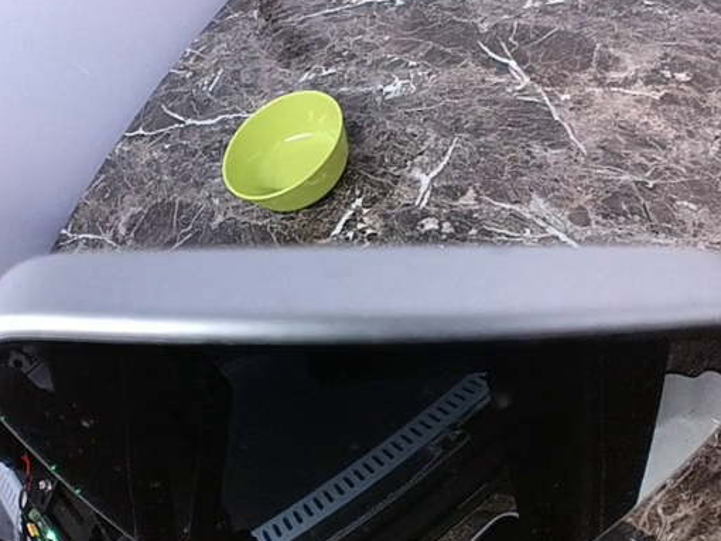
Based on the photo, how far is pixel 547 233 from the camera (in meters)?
0.319

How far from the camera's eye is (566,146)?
34.1 centimetres

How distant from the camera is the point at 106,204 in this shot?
55.1cm

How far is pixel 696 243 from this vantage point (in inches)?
10.68

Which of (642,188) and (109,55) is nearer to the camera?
(642,188)

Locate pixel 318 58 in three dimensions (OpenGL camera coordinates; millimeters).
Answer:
(-47, 235, -503)

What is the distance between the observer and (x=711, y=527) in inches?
7.83

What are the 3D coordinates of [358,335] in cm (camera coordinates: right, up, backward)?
(0.0, -0.5, -4.0)

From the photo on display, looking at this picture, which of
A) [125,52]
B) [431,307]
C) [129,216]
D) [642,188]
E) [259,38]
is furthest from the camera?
[125,52]

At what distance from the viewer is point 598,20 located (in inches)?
14.99

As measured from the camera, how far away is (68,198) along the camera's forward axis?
0.615m

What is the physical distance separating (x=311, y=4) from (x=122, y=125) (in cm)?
33.5

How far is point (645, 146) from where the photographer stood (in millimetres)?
314

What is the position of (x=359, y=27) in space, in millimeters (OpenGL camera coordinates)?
(-2, 275, -503)

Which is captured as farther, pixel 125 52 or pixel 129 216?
pixel 125 52

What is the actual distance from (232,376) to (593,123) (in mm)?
376

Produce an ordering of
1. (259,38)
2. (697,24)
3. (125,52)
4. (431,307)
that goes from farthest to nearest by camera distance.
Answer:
(125,52)
(259,38)
(697,24)
(431,307)

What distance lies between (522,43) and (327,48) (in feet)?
0.718

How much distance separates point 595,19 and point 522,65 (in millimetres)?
99

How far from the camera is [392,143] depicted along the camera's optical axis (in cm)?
40.7

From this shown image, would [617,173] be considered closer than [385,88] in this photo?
Yes

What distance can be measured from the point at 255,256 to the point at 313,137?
1.308 feet

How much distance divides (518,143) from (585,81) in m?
0.089
